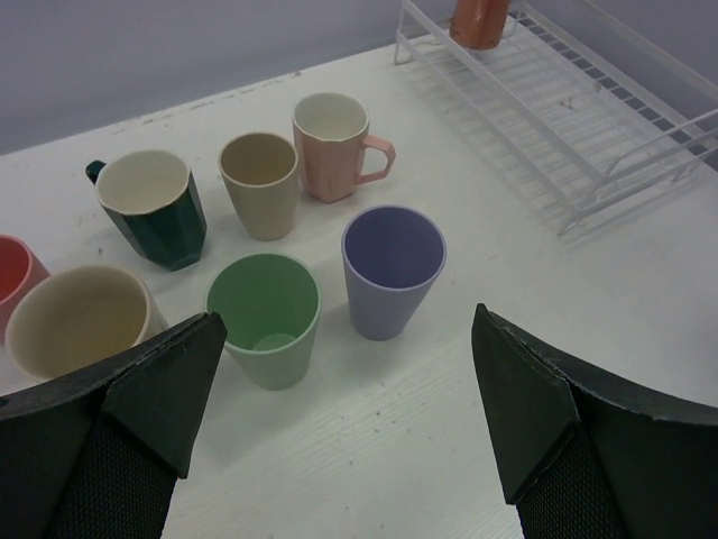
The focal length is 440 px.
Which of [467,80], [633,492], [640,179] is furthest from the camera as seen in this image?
[467,80]

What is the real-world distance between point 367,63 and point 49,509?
741 mm

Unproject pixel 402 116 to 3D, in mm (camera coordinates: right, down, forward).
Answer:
(53, -230, 642)

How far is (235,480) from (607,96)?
77.0cm

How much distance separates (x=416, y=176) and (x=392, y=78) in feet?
0.700

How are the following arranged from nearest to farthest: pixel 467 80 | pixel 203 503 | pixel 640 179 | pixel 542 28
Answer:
pixel 203 503
pixel 640 179
pixel 467 80
pixel 542 28

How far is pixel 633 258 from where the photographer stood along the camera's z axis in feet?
1.752

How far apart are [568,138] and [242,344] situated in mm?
548

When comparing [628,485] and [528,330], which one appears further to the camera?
[528,330]

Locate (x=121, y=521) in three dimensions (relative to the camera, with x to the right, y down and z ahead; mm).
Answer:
(-52, 53, 92)

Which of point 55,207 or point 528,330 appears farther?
point 55,207

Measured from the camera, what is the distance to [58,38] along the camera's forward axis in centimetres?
51.9

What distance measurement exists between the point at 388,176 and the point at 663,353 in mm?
377

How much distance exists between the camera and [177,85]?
63.8cm

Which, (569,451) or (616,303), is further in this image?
(616,303)

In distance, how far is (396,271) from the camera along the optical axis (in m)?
0.441

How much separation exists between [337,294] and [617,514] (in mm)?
410

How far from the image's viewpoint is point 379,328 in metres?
0.419

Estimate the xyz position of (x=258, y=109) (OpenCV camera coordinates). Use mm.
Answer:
(-155, -235, 627)

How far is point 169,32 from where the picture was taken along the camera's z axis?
1.890 ft

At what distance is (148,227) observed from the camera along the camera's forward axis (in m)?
0.395

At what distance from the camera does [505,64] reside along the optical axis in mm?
734

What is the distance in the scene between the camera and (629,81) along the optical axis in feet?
2.131
